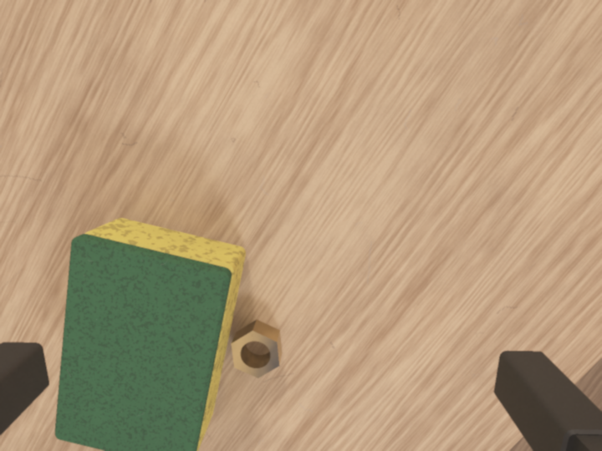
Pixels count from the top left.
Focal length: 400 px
Estimate the real-world distance between the sponge located at (145, 336) and the nut located at (252, 359). Answer in centimeters. Leave out the unit. 5.0
closer to camera: the nut located at (252, 359) or the sponge located at (145, 336)? sponge
Which is closer to the camera if you compare the surface at (252, 391) and the surface at (95, 233)? surface at (95, 233)
Compute the depth of the surface at (532, 178) in camera coordinates. Answer in centimeters. Leave out the unit. 15.0
what is distance of the surface at (438, 380) to the camera
Answer in centimeters. Leave out the unit. 17.3
Is the surface at (121, 392) farther from the camera than the surface at (227, 378), or is it the other way around? surface at (227, 378)
Please tell me the depth of the surface at (170, 162) as seen from the camera. Answer in centimeters. Leave out the unit. 15.8
